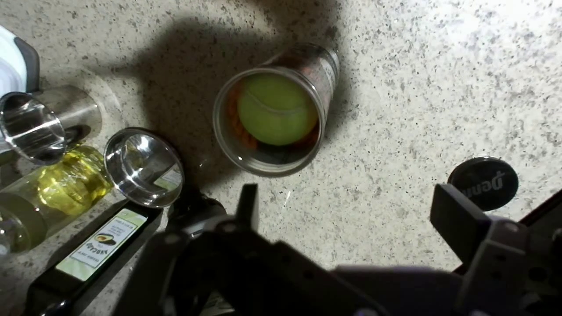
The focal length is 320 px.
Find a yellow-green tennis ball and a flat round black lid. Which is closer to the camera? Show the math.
Yellow-green tennis ball: pixel (276, 109), depth ~ 22.7 cm
Flat round black lid: pixel (485, 182), depth ~ 40.7 cm
Compare the depths: 22.7 < 40.7
Answer: yellow-green tennis ball
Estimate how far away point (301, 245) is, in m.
0.520
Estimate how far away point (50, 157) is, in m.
0.453
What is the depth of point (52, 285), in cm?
37.8
